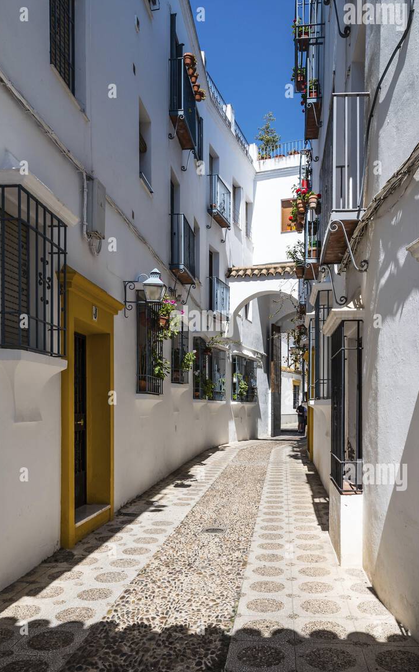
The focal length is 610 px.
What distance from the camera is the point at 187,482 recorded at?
34.1 ft

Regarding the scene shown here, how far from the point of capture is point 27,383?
4821 millimetres

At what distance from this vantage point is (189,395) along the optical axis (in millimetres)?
13282

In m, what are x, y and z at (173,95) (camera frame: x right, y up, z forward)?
(-0.69, 4.57, 11.65)

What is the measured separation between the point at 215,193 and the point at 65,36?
10.4 metres

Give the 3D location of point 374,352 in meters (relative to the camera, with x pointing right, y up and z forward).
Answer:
(1.30, -0.13, 4.81)

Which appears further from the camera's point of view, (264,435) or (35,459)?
(264,435)

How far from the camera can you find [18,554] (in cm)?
475

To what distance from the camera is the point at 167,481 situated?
34.0 ft

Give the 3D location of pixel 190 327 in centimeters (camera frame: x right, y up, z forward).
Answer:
(-44, 18, 1360)

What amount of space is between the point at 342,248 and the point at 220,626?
3.98 metres

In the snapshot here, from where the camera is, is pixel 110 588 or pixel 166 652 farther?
pixel 110 588

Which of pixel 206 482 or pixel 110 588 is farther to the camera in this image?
pixel 206 482

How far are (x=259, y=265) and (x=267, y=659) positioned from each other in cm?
1618

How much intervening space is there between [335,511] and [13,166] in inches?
162

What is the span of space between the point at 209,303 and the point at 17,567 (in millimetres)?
12044

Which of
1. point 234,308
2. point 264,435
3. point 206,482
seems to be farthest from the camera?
point 264,435

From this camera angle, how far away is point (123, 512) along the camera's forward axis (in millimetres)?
7626

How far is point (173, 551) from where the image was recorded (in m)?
5.87

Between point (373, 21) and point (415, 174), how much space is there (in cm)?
169

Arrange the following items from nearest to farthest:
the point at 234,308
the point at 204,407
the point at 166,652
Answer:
the point at 166,652 → the point at 204,407 → the point at 234,308

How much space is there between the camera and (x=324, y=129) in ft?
33.0

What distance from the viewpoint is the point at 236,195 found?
19.5m
